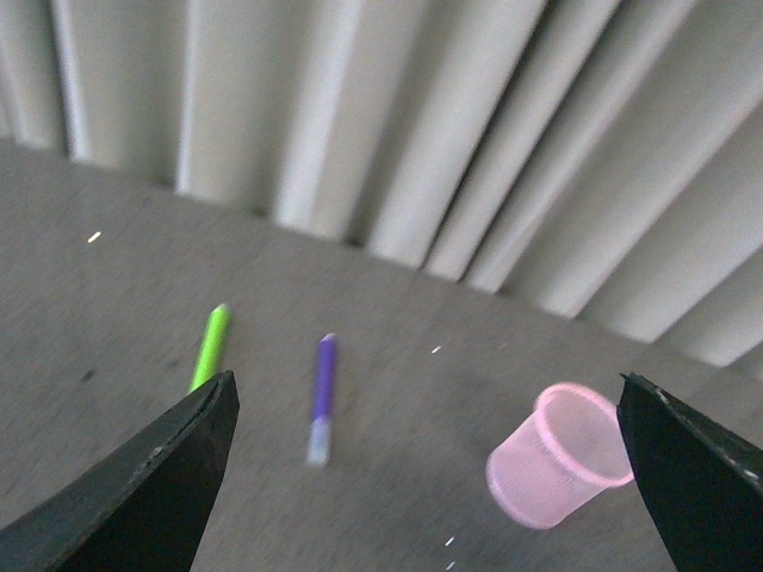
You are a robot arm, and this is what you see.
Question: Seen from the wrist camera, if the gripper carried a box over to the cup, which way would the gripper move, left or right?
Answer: right

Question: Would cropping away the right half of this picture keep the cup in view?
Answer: no

